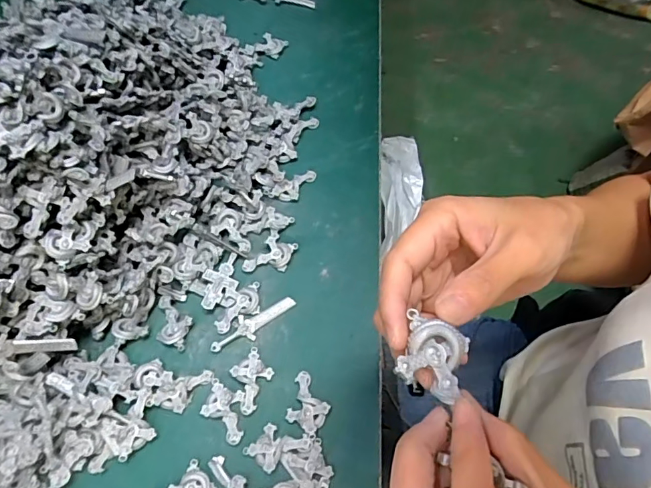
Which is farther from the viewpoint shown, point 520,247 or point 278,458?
point 278,458

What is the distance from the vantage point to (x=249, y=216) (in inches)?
18.07

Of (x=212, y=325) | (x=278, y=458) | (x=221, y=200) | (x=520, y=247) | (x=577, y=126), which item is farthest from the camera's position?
(x=577, y=126)

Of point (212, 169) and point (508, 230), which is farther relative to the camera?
point (212, 169)

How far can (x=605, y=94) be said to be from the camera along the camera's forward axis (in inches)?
60.28

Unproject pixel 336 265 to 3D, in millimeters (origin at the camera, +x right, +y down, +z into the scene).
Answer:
(11, 20, 436)

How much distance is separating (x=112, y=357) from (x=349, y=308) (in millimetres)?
201

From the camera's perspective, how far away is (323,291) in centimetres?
42.6

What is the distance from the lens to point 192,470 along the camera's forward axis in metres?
0.36

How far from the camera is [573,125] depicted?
1462 millimetres

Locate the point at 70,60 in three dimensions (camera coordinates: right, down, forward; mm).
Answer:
(-207, -150, 402)

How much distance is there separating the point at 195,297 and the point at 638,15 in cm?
198.2

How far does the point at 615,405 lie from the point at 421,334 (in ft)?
0.41

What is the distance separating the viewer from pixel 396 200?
35.70 inches

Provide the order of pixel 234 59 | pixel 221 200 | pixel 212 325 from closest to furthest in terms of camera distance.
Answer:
pixel 212 325, pixel 221 200, pixel 234 59

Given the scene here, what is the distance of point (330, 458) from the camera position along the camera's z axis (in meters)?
0.36

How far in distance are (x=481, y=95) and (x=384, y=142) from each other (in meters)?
0.66

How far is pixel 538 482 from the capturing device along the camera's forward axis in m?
0.17

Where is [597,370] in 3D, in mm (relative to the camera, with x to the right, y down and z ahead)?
(148, 69, 244)

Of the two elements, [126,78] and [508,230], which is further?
[126,78]

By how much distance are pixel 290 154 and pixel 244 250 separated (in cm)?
11.3

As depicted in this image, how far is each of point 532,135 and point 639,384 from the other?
1.38 m

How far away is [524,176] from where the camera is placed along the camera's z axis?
1392 mm
